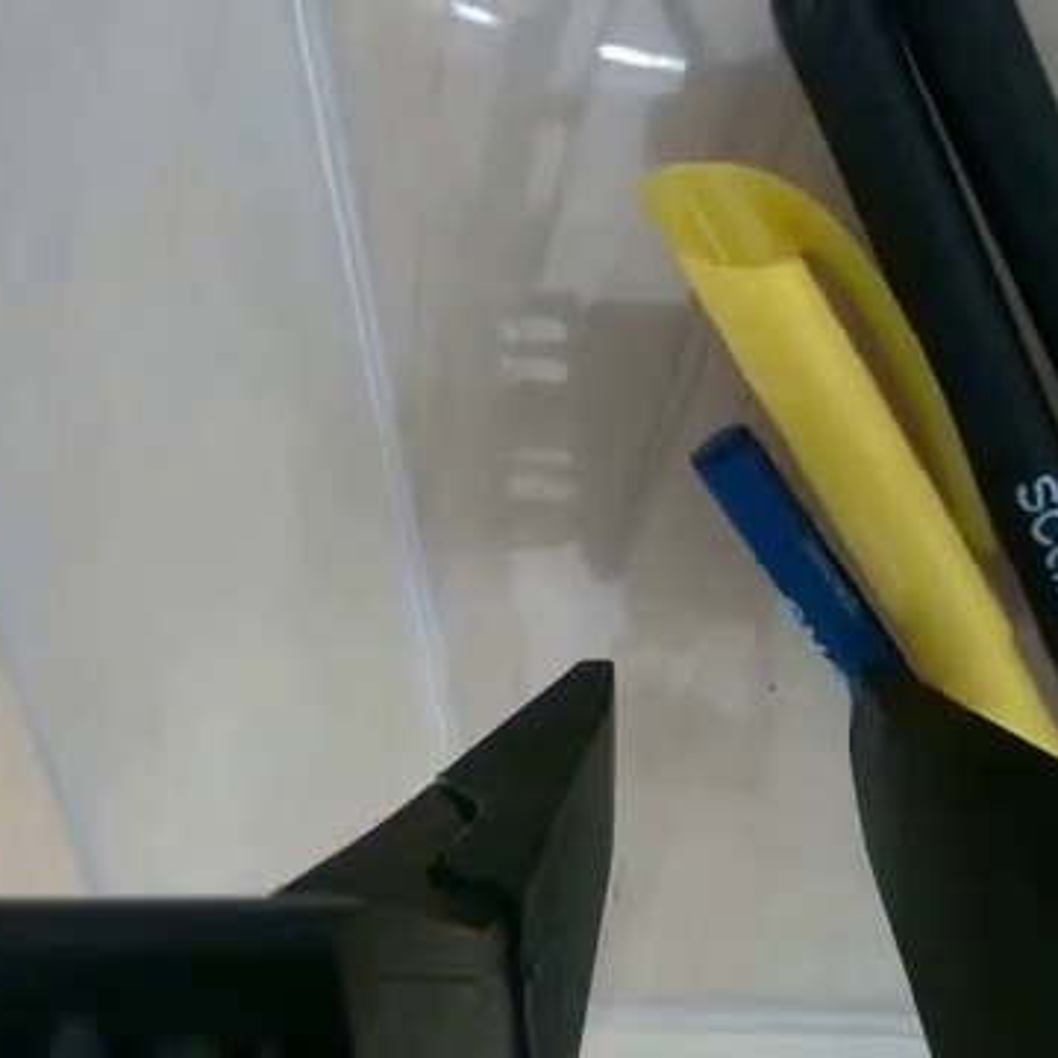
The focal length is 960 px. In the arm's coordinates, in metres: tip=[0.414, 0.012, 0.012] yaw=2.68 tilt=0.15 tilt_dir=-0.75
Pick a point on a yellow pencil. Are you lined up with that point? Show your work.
Yellow pencil: at (853, 442)
Where the gripper would land: (751, 641)
Offset right in the image ≈ 0.009 m
Offset up in the image ≈ 0.030 m
Image right, in the arm's axes = (cos(yaw), sin(yaw)) = (cos(2.68), sin(2.68)) = (-0.895, 0.445)
Image up, in the arm's axes = (-sin(yaw), cos(yaw)) = (-0.445, -0.895)
Move = offset right × image right + offset up × image up = 0.009 × (-0.895, 0.445) + 0.030 × (-0.445, -0.895) = (-0.021, -0.023) m
Target = tip + move = (0.414, 0.012) + (-0.021, -0.023) = (0.393, -0.011) m
Length of the move = √((-0.021)² + (-0.023)²) = 0.031 m
Lined up (within 0.02 m)? 0.031 ≥ 0.02, so no
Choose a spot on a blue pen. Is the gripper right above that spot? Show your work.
Blue pen: at (786, 565)
Where the gripper would land: (751, 641)
Offset right in the image ≈ 0.004 m
Offset up in the image ≈ 0.015 m
Image right, in the arm's axes = (cos(yaw), sin(yaw)) = (cos(2.68), sin(2.68)) = (-0.895, 0.445)
Image up, in the arm's axes = (-sin(yaw), cos(yaw)) = (-0.445, -0.895)
Move = offset right × image right + offset up × image up = 0.004 × (-0.895, 0.445) + 0.015 × (-0.445, -0.895) = (-0.010, -0.012) m
Target = tip + move = (0.414, 0.012) + (-0.010, -0.012) = (0.404, 0.000) m
Length of the move = √((-0.010)² + (-0.012)²) = 0.016 m
Lined up (within 0.02 m)? 0.016 < 0.02, so yes
